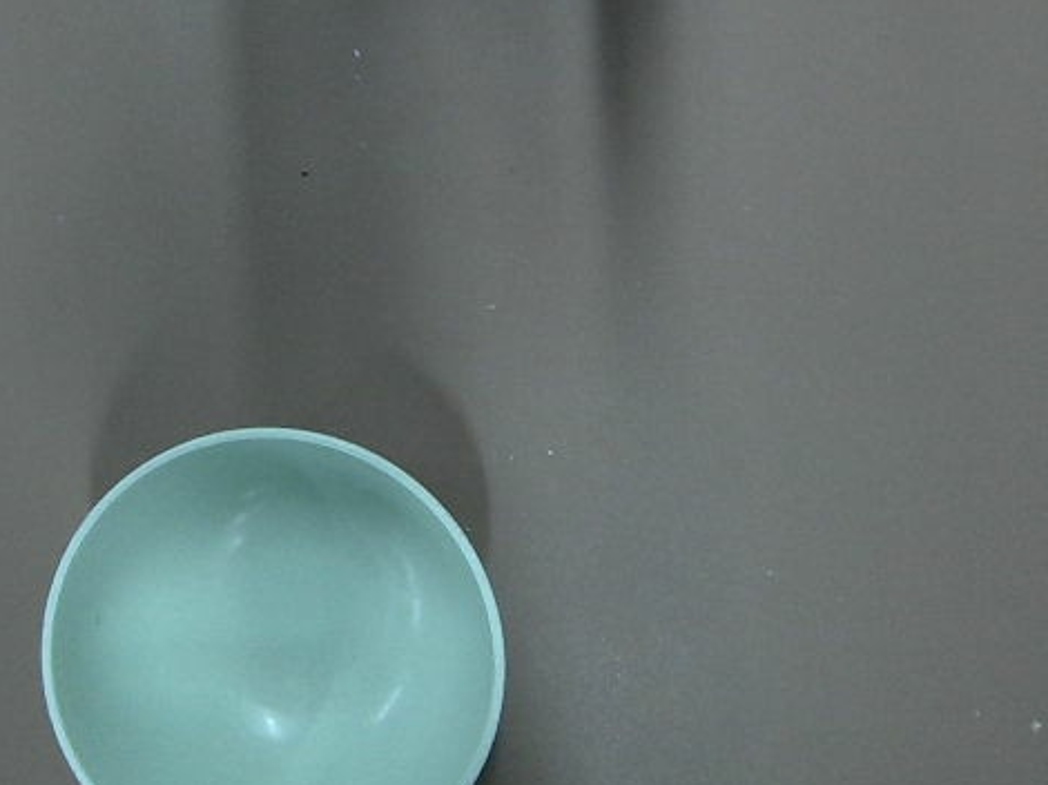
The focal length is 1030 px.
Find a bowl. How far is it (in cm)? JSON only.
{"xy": [273, 625], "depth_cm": 35.0}
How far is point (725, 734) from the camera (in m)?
0.345
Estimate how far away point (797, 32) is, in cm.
33.7
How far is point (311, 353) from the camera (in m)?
0.351
